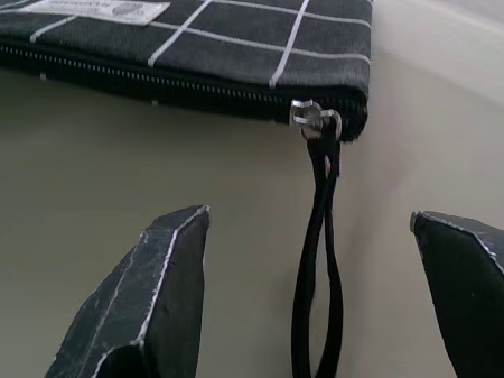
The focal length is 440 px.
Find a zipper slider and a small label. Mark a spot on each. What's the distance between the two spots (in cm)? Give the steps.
Zipper slider: at (307, 116), depth ≈ 13.0 cm
Small label: at (132, 12), depth ≈ 17.5 cm
Gap across the image ≈ 8.1 cm
Depth gap = 17.5 - 13.0 = 4.5 cm
Distance = √(gap across the image² + depth gap²) = √(8.1² + 4.5²) = 9.3 cm
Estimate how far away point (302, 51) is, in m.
0.16
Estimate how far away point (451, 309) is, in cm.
8.2
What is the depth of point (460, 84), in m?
0.21
